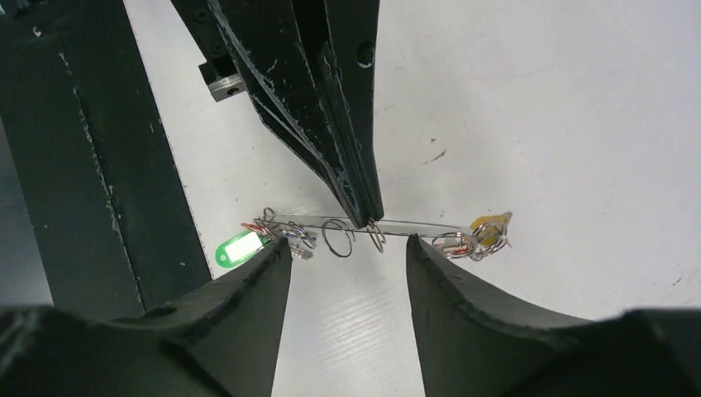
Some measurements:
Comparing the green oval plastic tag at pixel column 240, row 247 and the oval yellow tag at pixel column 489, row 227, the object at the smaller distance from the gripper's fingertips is the green oval plastic tag.
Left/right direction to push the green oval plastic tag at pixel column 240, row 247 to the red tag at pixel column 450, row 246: right.
